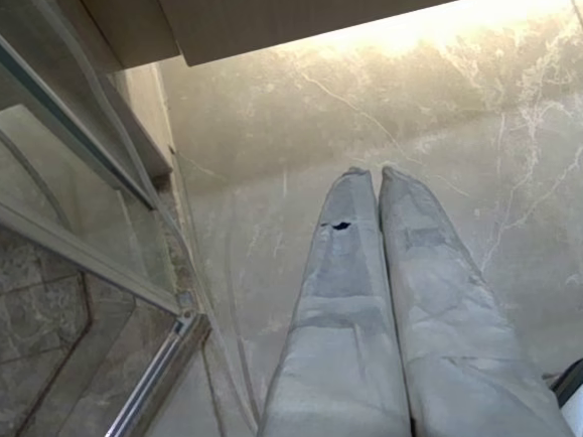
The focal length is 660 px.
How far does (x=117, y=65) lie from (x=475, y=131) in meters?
0.448

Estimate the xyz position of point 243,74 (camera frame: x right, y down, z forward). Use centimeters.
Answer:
(-6.2, -18.5, 84.5)

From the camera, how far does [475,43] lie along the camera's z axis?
2.801 ft

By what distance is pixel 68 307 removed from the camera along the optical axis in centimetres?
73.5

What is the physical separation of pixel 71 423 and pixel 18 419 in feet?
0.184

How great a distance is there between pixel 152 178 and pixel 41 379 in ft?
0.810

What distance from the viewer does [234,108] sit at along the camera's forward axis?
832 millimetres

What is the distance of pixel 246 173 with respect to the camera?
805 mm

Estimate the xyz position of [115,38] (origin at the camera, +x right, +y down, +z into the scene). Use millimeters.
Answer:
(-153, -156, 576)

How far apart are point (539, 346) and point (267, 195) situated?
36.3 centimetres

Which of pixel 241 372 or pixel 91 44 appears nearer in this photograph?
pixel 91 44

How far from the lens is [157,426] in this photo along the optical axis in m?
0.709

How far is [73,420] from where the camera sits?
2.272ft

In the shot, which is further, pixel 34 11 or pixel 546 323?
pixel 546 323

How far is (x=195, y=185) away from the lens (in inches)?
31.58

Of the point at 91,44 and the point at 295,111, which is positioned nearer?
the point at 91,44

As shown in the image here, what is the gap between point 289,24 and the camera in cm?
62.0

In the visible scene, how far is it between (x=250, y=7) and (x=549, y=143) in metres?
0.437

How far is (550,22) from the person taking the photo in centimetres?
86.2

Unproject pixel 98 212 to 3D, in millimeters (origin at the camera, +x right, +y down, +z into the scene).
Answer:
(-151, -4, 518)

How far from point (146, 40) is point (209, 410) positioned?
1.279 ft
